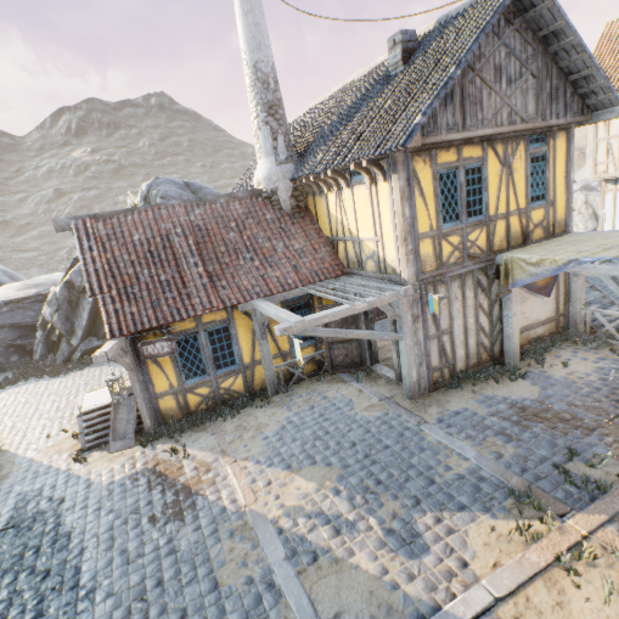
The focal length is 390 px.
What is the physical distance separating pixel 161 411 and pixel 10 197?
260 ft

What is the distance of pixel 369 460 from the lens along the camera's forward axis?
794cm

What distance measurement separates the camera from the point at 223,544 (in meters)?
6.46

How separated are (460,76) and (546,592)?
30.1ft

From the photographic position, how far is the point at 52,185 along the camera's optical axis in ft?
237

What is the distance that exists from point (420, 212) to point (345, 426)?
522cm

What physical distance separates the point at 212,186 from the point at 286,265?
7191cm

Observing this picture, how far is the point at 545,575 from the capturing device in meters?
5.25

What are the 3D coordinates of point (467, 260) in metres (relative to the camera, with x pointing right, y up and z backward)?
(3.87, 1.20, -9.76)

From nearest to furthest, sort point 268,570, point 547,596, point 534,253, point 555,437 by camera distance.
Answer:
point 547,596 → point 268,570 → point 555,437 → point 534,253

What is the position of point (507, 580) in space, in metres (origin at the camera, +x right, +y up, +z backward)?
(2.58, -3.55, -5.19)

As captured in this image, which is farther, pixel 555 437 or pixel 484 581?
pixel 555 437

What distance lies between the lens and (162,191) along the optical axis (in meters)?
17.9

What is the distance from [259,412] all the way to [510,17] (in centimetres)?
1092

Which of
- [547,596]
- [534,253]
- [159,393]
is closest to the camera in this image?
[547,596]

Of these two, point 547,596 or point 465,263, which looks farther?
point 465,263

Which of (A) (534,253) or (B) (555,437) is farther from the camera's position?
(A) (534,253)

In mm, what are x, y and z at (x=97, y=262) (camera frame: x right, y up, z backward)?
(-5428, 1213, -9740)

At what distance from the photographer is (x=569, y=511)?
6.13m

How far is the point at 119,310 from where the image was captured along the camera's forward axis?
927 cm

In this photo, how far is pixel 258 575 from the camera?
5814mm

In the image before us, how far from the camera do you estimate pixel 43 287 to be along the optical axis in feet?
80.4

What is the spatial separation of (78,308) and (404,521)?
1651 cm
